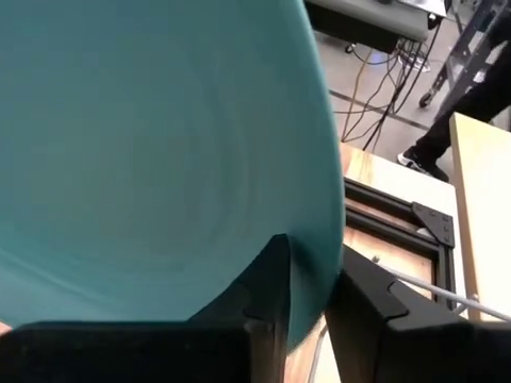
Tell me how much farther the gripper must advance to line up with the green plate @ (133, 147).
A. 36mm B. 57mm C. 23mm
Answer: A
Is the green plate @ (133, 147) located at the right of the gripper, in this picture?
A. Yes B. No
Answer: B
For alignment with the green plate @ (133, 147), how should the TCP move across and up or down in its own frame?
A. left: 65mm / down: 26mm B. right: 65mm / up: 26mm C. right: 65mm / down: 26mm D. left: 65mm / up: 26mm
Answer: D
